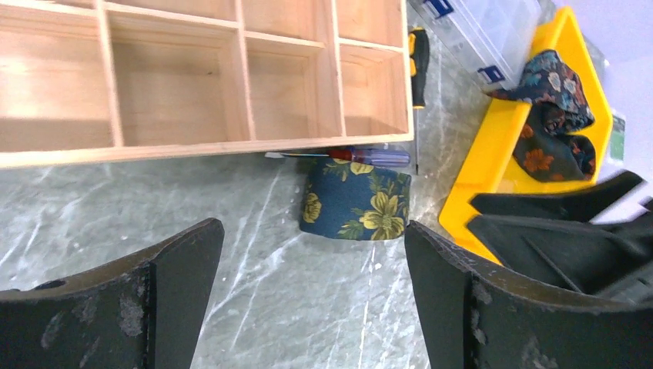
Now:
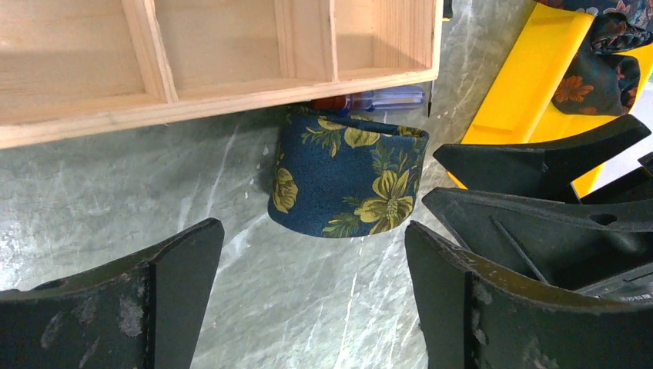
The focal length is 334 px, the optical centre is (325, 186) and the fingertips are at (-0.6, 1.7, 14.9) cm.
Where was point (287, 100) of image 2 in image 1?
[315, 144]
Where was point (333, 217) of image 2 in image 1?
[345, 223]
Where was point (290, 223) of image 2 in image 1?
[316, 229]
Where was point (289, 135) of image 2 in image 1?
[314, 171]
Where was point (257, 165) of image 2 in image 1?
[291, 200]
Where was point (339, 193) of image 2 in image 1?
[348, 206]
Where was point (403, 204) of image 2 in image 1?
[395, 223]
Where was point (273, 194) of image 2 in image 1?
[303, 213]
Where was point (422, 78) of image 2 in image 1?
[402, 138]
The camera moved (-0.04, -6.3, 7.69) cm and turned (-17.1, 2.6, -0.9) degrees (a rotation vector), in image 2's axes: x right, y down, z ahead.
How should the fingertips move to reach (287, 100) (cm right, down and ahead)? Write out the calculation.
Match in image 1: (315, 144)
Lens distortion: small
Without the rotation = (315, 144) rotated by (17.1, -2.6, 0.9) degrees = (300, 35)
Shift in y = 35 − 100 = -65 px
Pixels from centre = 35 − 186 = -151 px
Depth = (focal length × move down − pixels from centre × move ahead) ÷ shift = (334 × (-6.3) − (-151) × 7.69) ÷ (-65) = (-2104.2 − (-1161.19)) ÷ (-65) = -943.01 ÷ (-65) = 14.5 cm
Right of the camera = (x − centre x) × depth ÷ focal length = (287 − 325) × 14.5 ÷ 334 = -1.6 cm
Down from the camera = (y − centre y) × depth ÷ focal length = (100 − 186) × 14.5 ÷ 334 = -3.7 cm
From the fingertips = (right, down, depth) − fingertips = (-1.6, -3.7, 14.5) − (-0.6, 1.7, 14.9) = (-1.0, -5.4, -0.4) cm
Between the fingers? no
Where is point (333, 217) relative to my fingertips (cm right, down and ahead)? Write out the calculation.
Match in image 1: (345, 223)
Lens distortion: small
Without the rotation = (345, 223) rotated by (17.1, -2.6, 0.9) degrees = (330, 123)
Shift in y = 123 − 217 = -94 px
Pixels from centre = 123 − 186 = -63 px
Depth = (focal length × move down − pixels from centre × move ahead) ÷ shift = (334 × (-6.3) − (-63) × 7.69) ÷ (-94) = (-2104.2 − (-484.47)) ÷ (-94) = -1619.73 ÷ (-94) = 17.2 cm
Right of the camera = (x − centre x) × depth ÷ focal length = (333 − 325) × 17.2 ÷ 334 = 0.4 cm
Down from the camera = (y − centre y) × depth ÷ focal length = (217 − 186) × 17.2 ÷ 334 = 1.6 cm
From the fingertips = (right, down, depth) − fingertips = (0.4, 1.6, 17.2) − (-0.6, 1.7, 14.9) = (1.0, -0.1, 2.3) cm
Between the fingers? no
